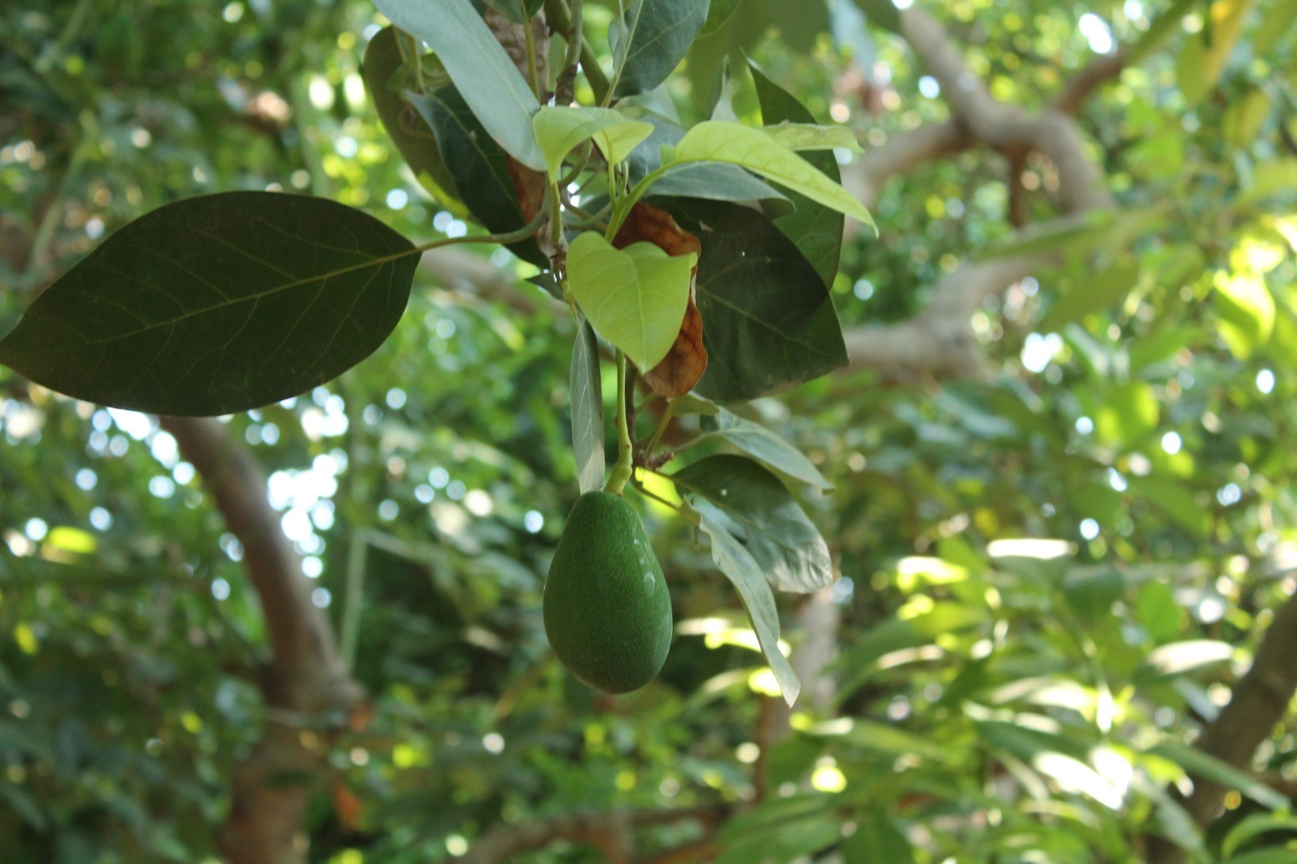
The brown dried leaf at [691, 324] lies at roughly 79.6 cm from the camera.
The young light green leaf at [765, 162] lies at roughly 73.0 cm from the camera.
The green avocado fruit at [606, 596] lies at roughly 77.9 cm from the camera.
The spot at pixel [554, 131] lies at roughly 71.2 cm from the camera.
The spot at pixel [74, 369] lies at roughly 78.7 cm from the camera.
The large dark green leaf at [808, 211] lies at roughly 88.9 cm from the camera.
